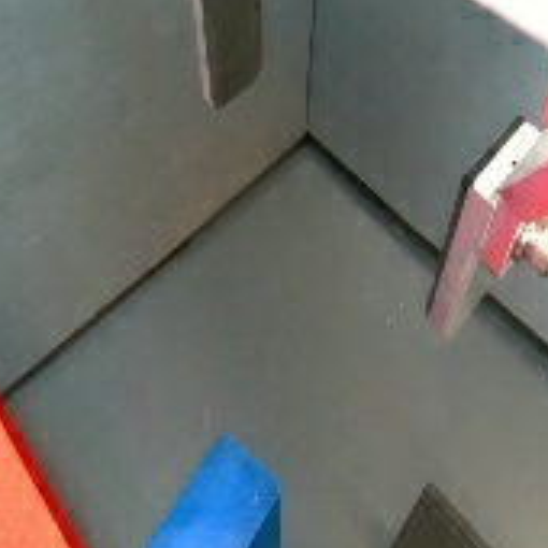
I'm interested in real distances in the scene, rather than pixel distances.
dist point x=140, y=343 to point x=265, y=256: 9.8 centimetres
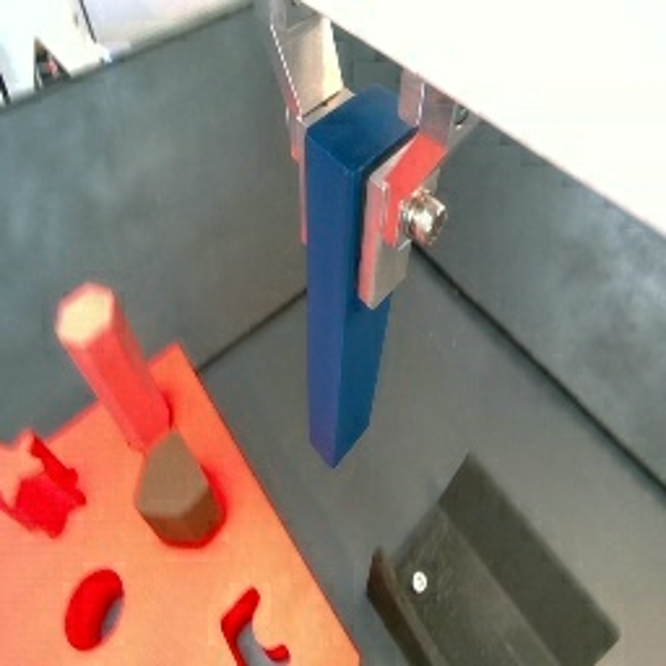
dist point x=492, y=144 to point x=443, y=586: 31.9 centimetres
